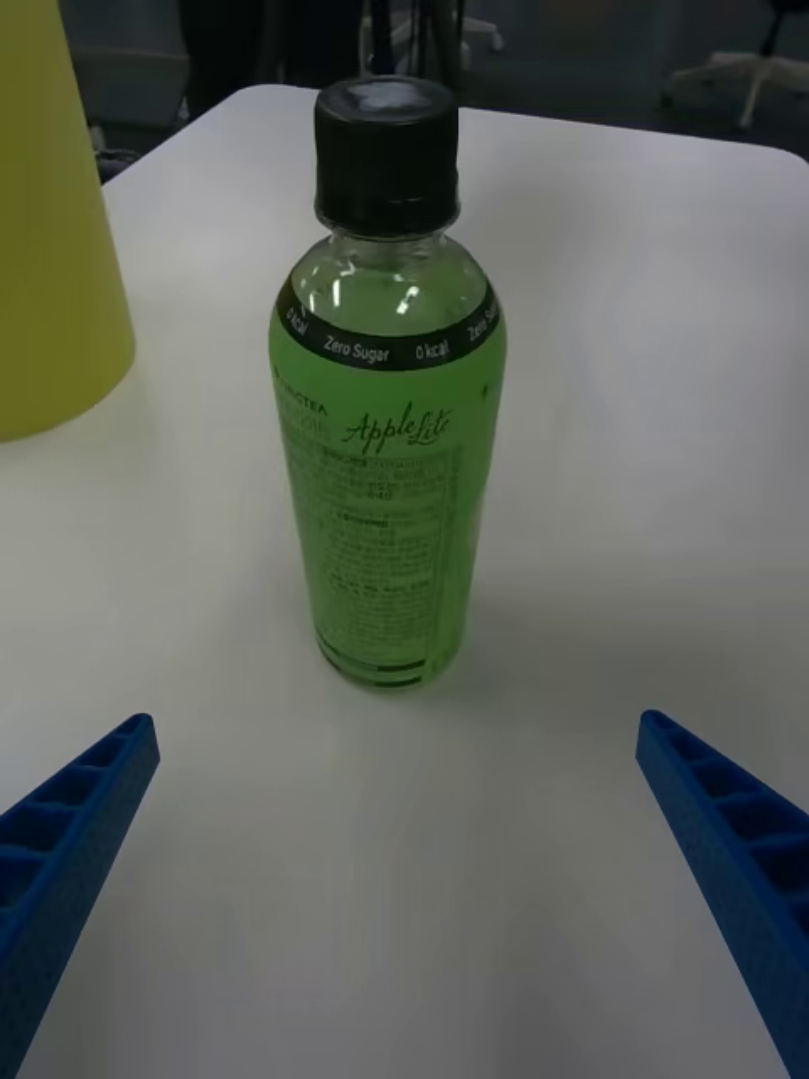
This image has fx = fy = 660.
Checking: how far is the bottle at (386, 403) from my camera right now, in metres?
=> About 0.155 metres from the camera.
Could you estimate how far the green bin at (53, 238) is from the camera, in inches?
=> About 12.6 inches.
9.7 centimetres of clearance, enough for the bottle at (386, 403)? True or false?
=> True.
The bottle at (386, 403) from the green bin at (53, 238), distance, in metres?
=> Close to 0.261 metres.
